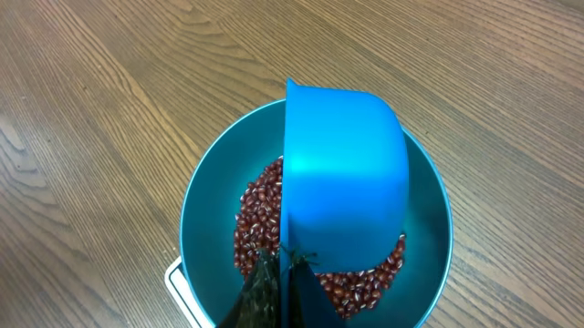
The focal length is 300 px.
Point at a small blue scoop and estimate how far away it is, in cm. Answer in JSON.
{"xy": [345, 156], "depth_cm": 10.0}
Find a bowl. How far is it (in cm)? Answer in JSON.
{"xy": [246, 148], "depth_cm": 23.5}
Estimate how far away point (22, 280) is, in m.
0.322
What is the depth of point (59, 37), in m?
0.429
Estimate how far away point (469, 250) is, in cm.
25.0
